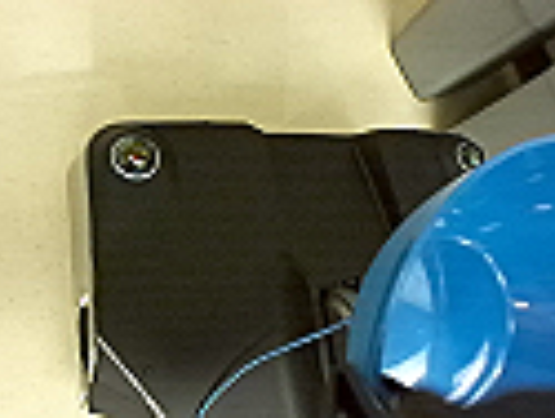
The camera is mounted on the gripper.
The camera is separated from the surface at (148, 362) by 16 in.
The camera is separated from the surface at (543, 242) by 7 in.
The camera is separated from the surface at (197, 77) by 34 in.
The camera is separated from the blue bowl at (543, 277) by 7 in.
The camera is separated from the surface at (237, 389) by 17 in.
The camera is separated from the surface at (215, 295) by 18 in.
